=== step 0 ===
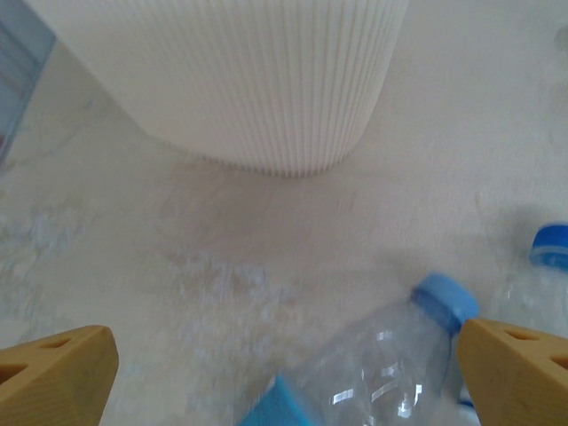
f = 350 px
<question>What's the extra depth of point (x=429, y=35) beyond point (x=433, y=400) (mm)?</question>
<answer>103 mm</answer>
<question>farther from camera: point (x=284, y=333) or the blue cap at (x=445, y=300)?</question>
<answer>Point (x=284, y=333)</answer>
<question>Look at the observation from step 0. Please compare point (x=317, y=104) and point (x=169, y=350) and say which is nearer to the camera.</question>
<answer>Point (x=317, y=104)</answer>
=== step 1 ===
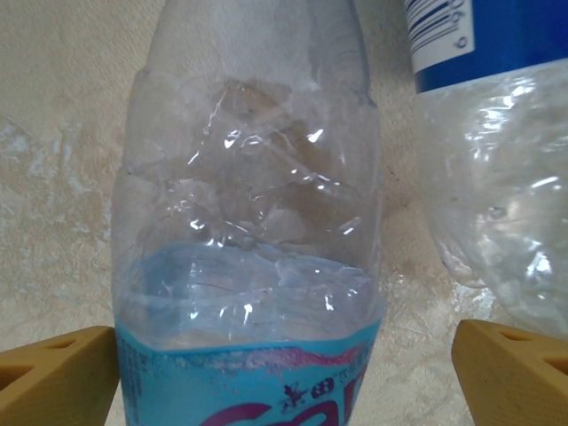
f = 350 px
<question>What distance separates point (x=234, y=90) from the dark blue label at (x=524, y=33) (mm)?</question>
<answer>73 mm</answer>
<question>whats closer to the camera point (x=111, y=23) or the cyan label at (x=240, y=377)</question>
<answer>The cyan label at (x=240, y=377)</answer>
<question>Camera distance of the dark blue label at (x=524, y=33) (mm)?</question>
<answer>49 mm</answer>
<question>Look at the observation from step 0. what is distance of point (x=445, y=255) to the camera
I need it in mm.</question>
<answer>220 mm</answer>
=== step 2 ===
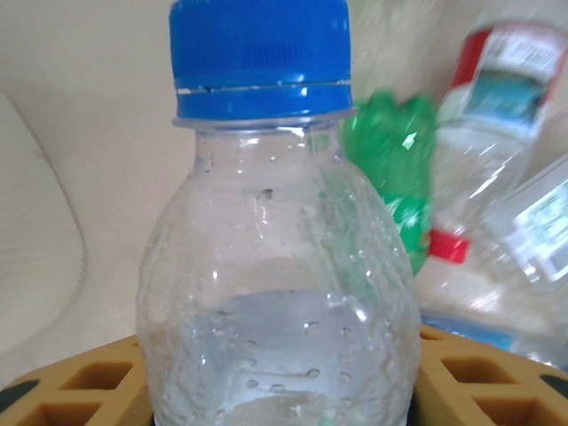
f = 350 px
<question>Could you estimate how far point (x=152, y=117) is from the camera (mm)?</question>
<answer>256 mm</answer>
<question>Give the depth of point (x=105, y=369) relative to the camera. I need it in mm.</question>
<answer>71 mm</answer>
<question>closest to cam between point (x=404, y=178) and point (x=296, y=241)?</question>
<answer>Point (x=296, y=241)</answer>
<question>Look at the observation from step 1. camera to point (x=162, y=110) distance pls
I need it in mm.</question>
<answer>108 mm</answer>
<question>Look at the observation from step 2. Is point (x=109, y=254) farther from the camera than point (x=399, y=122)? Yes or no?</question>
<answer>Yes</answer>
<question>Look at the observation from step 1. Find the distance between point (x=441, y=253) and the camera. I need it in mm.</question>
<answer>111 mm</answer>
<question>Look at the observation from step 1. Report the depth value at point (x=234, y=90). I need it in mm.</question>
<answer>103 mm</answer>
